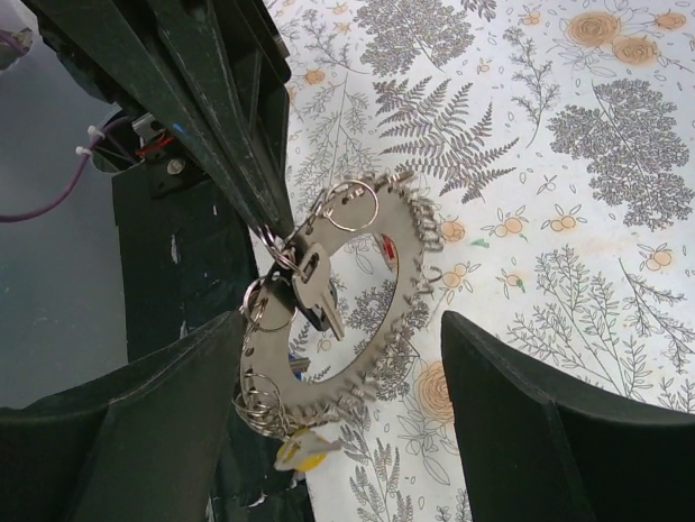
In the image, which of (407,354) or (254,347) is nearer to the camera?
(254,347)

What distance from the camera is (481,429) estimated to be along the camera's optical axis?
0.105m

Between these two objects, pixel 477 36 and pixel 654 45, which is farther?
pixel 477 36

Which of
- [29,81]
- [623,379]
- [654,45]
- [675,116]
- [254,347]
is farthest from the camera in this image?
[29,81]

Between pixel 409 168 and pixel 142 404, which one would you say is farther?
pixel 409 168

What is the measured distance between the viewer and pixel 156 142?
0.446 m

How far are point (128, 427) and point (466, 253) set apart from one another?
0.921 ft

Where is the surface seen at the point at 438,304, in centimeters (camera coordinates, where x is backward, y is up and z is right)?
(-31.2, -3.1, 6.4)

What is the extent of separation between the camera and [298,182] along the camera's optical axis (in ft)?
1.274

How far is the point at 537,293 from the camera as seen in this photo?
0.298 m

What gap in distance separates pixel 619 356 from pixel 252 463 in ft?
0.818

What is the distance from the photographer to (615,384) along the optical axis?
26.4 centimetres

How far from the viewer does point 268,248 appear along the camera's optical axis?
161 millimetres

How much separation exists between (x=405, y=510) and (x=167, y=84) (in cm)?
26.0

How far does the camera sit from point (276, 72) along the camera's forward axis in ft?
0.645

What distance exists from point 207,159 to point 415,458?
0.222m

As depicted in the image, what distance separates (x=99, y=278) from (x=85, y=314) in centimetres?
3.5

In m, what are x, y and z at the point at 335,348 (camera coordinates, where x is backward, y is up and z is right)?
(-0.319, -0.063, -0.009)

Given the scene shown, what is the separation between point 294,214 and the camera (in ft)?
1.231

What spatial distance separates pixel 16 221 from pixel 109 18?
1.444ft

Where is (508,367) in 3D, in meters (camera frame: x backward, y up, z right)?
(-0.093, -0.023, 0.034)

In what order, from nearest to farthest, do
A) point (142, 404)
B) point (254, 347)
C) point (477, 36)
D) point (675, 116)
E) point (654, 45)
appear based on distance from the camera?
point (142, 404), point (254, 347), point (675, 116), point (654, 45), point (477, 36)

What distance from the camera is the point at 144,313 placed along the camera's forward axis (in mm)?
375
